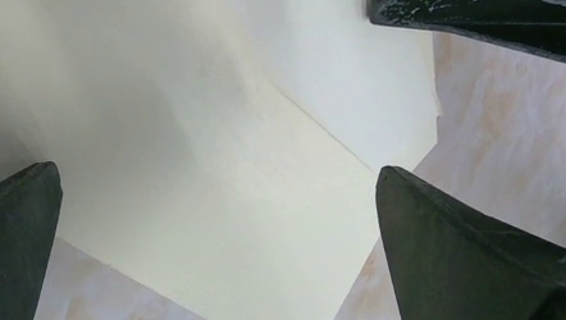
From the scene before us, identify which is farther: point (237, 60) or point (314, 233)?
point (314, 233)

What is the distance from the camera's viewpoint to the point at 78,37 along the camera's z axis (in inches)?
5.64

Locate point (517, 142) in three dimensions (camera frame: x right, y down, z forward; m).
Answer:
(0.147, -0.012, 0.372)

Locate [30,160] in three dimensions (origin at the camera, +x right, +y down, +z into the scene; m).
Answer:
(-0.068, 0.000, 0.143)

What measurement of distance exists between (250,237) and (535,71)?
0.798 feet

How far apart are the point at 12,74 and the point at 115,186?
0.047 m

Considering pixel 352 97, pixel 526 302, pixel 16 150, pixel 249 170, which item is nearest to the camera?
pixel 526 302

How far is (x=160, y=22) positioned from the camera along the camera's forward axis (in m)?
0.160

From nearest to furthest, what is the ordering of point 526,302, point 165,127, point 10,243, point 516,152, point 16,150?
1. point 526,302
2. point 10,243
3. point 16,150
4. point 165,127
5. point 516,152

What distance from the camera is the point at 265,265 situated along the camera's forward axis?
224mm

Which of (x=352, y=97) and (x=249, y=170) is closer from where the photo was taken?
(x=249, y=170)

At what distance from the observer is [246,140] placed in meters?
0.199

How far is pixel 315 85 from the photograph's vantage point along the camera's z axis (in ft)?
0.706

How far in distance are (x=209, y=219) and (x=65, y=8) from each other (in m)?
0.089

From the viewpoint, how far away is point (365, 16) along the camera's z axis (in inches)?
8.58

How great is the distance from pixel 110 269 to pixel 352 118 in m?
0.118

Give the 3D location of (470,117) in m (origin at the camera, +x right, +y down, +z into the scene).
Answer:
(0.102, -0.024, 0.318)

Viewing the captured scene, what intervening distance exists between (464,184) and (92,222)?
0.765ft

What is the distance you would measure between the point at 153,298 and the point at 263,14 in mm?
104

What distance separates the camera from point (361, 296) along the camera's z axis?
283 millimetres

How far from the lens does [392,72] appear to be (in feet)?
0.805

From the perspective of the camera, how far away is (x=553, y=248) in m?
0.098
